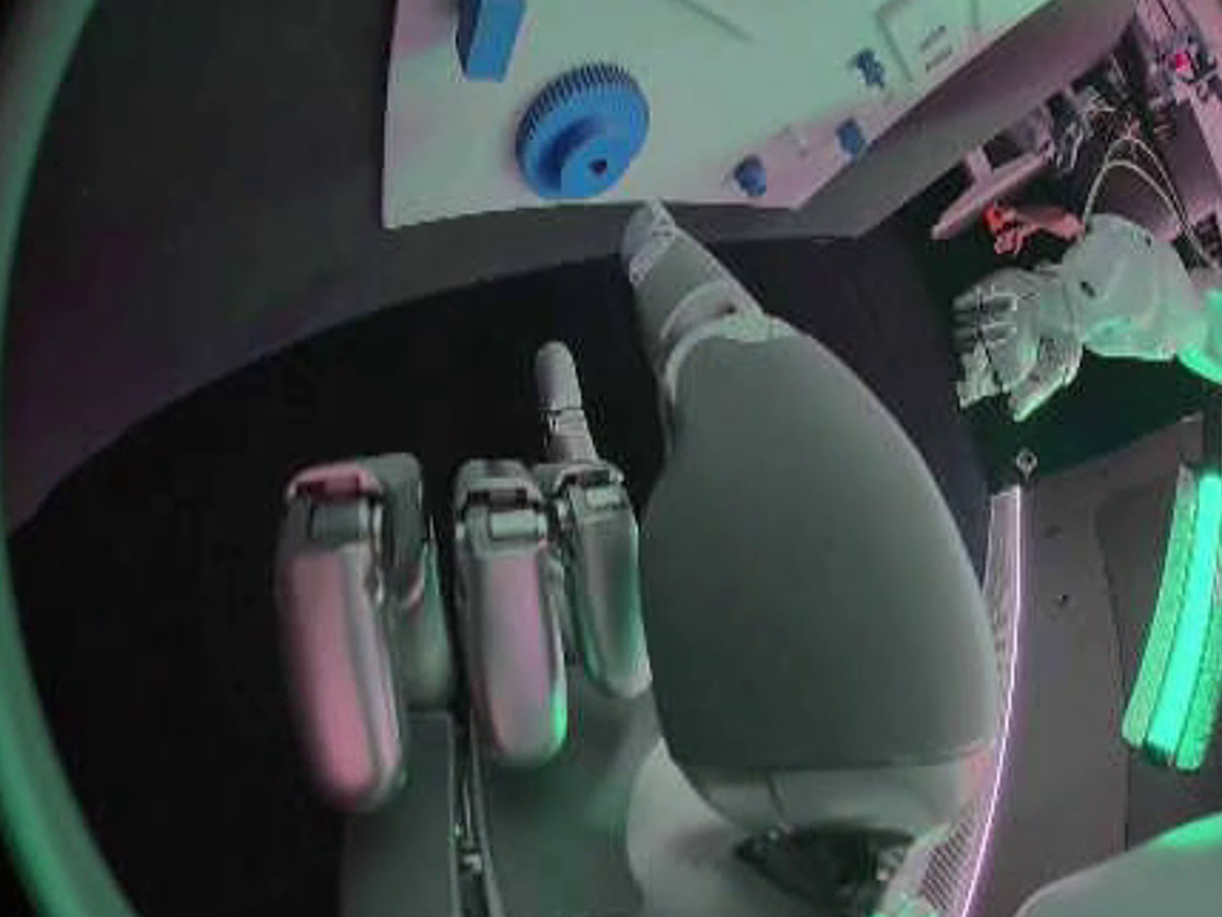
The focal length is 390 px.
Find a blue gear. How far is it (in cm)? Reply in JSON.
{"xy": [582, 132], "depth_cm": 13.4}
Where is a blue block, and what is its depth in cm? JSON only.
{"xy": [488, 12], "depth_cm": 6.7}
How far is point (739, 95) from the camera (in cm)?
18.0
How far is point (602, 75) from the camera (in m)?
0.126
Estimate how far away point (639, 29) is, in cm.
11.8
